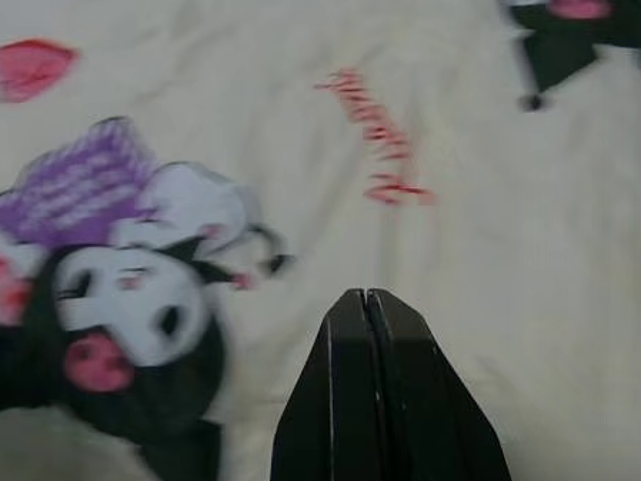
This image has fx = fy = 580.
depth of the surface at [450, 256]	13.9 inches
viewer distance to the surface at [136, 353]	13.5 inches
camera-to-surface at [528, 319] distance	12.9 inches
the surface at [637, 176] observed depth	14.4 inches
sensor-to-surface at [617, 319] distance	12.7 inches
the surface at [32, 313] camera depth	13.7 inches
the surface at [350, 216] z-depth	14.6 inches
